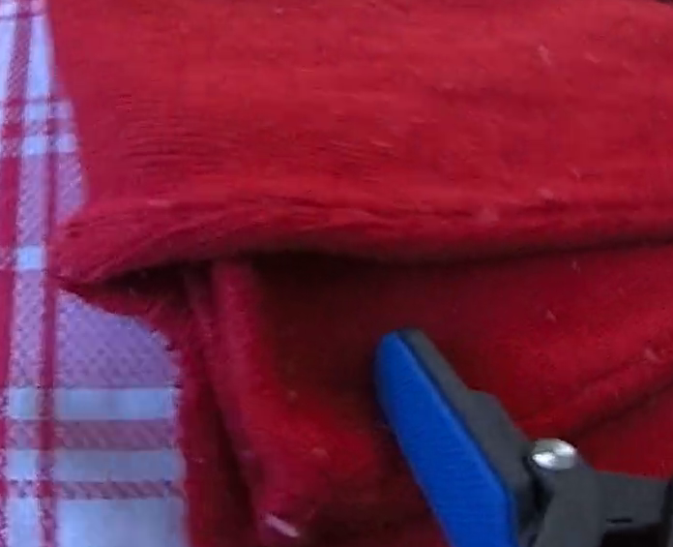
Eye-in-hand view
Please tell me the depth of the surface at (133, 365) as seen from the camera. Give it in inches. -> 4.8 inches
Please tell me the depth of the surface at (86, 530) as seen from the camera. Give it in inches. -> 4.1 inches
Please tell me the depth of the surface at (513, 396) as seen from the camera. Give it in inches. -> 4.7 inches
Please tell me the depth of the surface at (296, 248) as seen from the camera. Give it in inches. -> 4.5 inches
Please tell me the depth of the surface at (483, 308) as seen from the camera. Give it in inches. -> 5.1 inches
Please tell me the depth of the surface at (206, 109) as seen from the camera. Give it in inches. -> 4.9 inches
